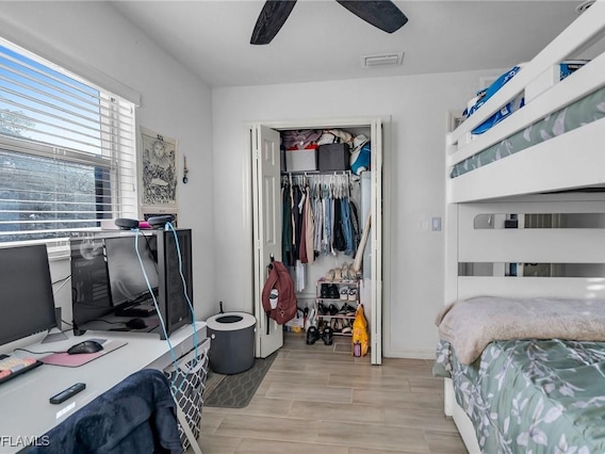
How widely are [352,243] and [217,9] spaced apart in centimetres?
211

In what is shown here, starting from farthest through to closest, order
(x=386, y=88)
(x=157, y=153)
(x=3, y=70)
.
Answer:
(x=386, y=88), (x=157, y=153), (x=3, y=70)

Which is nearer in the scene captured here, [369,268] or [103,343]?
[103,343]

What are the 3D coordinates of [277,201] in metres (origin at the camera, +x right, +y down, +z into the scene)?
(-0.23, -0.24, 2.96)

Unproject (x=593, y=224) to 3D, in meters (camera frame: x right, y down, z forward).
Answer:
(2.01, -0.02, 2.06)

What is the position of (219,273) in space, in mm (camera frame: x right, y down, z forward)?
(-781, 443, 3027)

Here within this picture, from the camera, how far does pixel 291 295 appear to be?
112 inches

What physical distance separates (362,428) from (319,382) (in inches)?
22.8

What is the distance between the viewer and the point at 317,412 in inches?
77.4

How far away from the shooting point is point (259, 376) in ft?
8.04

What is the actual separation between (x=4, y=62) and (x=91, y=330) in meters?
1.20

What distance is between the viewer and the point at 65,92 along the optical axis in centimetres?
159

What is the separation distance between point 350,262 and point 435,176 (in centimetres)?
121

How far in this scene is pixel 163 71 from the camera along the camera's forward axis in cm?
228

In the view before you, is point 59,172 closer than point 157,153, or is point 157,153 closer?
point 59,172

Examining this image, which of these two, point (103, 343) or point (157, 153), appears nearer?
point (103, 343)

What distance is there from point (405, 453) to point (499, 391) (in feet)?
2.49

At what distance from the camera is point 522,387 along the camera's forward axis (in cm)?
103

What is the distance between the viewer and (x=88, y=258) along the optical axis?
1.51 metres

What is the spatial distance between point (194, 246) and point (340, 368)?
158 centimetres

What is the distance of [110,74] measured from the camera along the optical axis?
1817mm

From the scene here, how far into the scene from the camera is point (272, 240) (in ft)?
9.51

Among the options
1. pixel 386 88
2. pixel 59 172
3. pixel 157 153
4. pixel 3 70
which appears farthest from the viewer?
pixel 386 88
